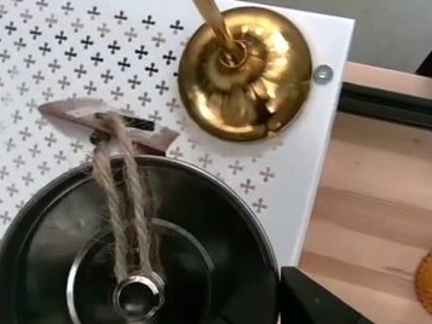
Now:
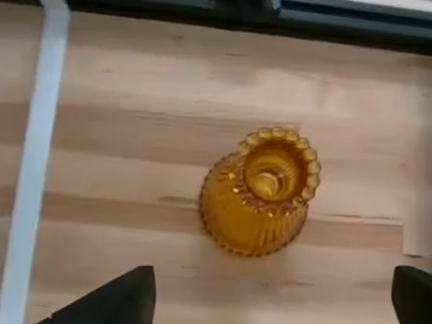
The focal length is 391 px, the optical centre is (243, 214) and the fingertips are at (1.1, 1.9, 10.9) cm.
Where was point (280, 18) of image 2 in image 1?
out of view
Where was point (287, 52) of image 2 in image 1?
out of view
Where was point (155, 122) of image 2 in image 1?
[388, 208]
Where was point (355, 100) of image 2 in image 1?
out of view
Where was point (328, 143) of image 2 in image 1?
out of view
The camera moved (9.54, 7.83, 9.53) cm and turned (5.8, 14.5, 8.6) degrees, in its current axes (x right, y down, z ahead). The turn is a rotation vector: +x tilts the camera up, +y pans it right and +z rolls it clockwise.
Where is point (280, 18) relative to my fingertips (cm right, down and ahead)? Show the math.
In image 1: out of view, so can't triangulate
Depth by eye: about 25.6 cm
Right of the camera = (x - centre x) * depth / focal length = (280 - 243) * 25.6 / 391 = 2.4 cm
Down from the camera = (y - centre y) * depth / focal length = (18 - 214) * 25.6 / 391 = -12.8 cm
From the fingertips = (right, down, depth) - fingertips = (2.4, -12.8, 25.6) - (1.1, 1.9, 10.9) = (1.3, -14.7, 14.7) cm
Between the fingers? no
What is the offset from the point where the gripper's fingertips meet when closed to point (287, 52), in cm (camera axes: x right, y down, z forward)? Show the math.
In image 1: out of view, so can't triangulate
Depth by eye: about 27.0 cm
Right of the camera = (x - centre x) * depth / focal length = (287 - 243) * 27.0 / 391 = 3.0 cm
Down from the camera = (y - centre y) * depth / focal length = (52 - 214) * 27.0 / 391 = -11.2 cm
From the fingertips = (right, down, depth) - fingertips = (3.0, -11.2, 27.0) - (1.1, 1.9, 10.9) = (1.9, -13.1, 16.1) cm
Between the fingers? no
